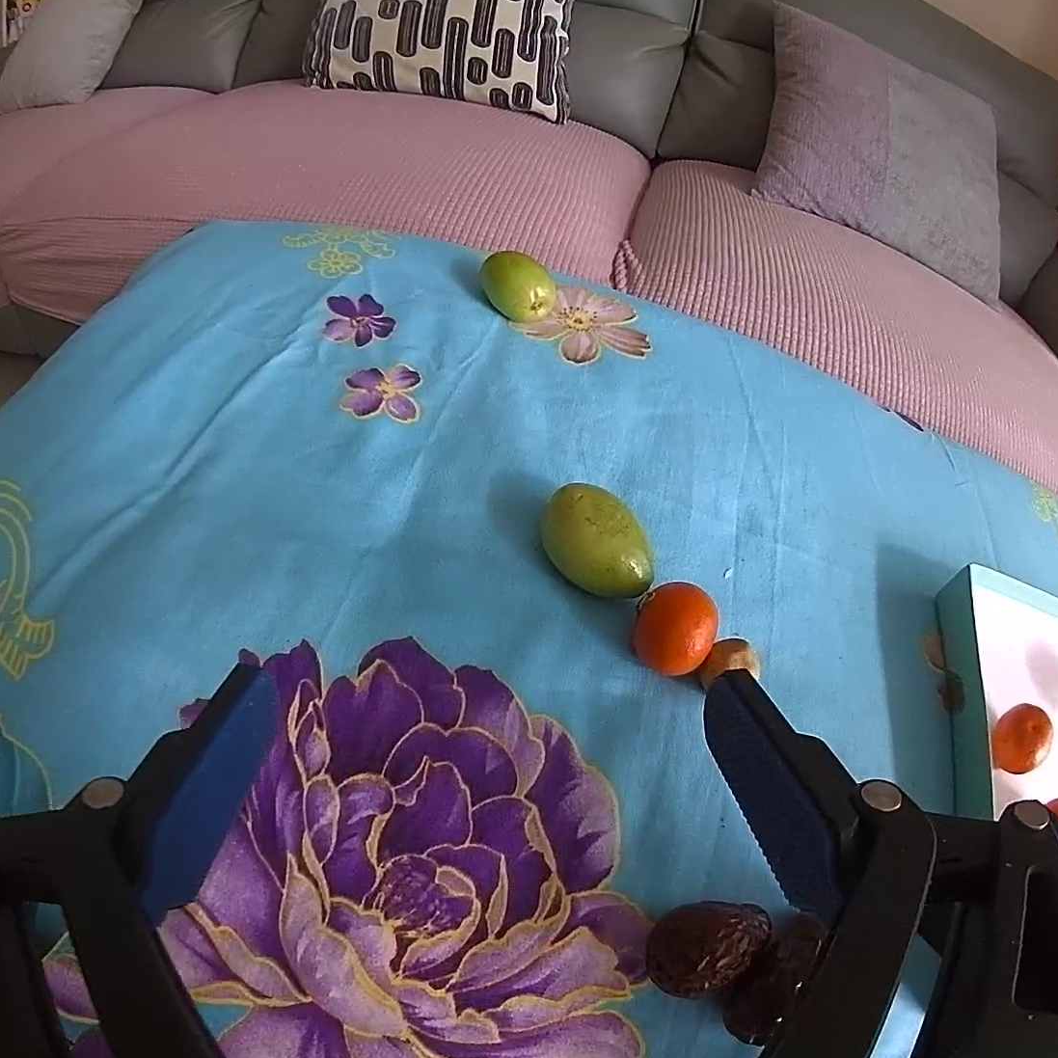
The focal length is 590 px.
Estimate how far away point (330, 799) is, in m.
0.168
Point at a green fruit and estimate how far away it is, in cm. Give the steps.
Location: (518, 284)
Edge pixels: (484, 260), (551, 313)
Span in the image = sqrt((551 - 484)^2 + (313 - 260)^2) = 85 px
Actual span: about 5.2 cm
Distance = focal length * actual span / span in the image = 590 * 5.2 / 85 = 36.1 cm
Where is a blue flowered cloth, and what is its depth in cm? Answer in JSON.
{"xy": [246, 501], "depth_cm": 23.3}
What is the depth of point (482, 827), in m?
0.171
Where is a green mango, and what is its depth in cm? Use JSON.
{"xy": [595, 540], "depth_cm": 22.3}
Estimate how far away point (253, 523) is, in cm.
22.8
